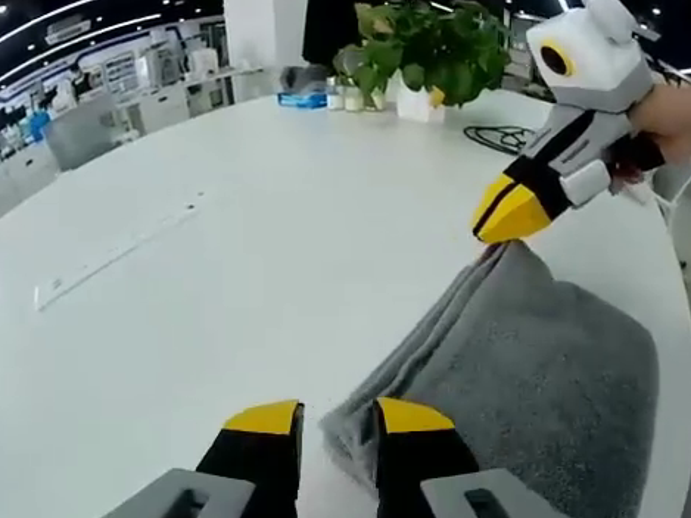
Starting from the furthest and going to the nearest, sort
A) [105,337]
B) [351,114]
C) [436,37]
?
[351,114]
[436,37]
[105,337]

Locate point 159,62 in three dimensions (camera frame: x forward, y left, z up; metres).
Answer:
(2.247, 1.864, 1.958)

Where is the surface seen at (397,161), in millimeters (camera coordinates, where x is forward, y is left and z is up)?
(449, -77, 147)

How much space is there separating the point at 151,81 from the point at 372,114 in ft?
9.805

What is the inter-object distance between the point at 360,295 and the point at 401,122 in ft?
1.693

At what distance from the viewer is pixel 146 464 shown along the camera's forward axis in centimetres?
12.9

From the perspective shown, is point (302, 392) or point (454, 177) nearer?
point (302, 392)

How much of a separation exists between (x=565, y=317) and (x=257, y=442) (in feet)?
0.626

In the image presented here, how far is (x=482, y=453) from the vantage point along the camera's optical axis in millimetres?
108

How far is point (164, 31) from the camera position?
421.3cm

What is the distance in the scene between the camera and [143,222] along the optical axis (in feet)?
1.107

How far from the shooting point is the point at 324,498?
0.126 meters

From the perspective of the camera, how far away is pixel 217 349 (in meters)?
0.201

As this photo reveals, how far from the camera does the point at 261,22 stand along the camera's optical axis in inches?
92.52

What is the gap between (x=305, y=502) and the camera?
124 mm

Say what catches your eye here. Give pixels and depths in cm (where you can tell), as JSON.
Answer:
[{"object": "grey towel", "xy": [538, 358]}, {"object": "potted plant", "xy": [428, 41], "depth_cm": 47.9}, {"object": "black cable", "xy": [523, 137]}, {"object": "white table", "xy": [184, 240], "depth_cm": 30.3}]

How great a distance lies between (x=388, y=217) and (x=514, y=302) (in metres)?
0.175

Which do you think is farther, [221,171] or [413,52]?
[413,52]
